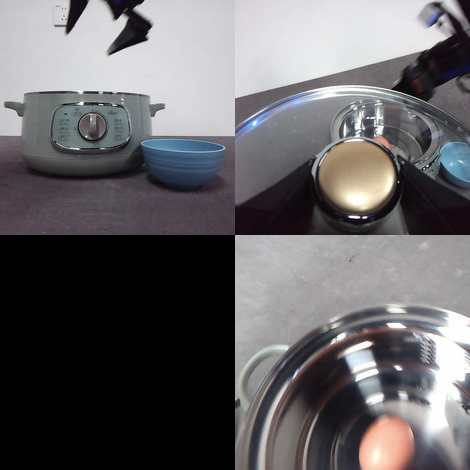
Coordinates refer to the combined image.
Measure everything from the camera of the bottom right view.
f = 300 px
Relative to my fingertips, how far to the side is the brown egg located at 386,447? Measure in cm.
Right: 3.4 cm
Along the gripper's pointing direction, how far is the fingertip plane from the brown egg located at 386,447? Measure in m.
0.092 m
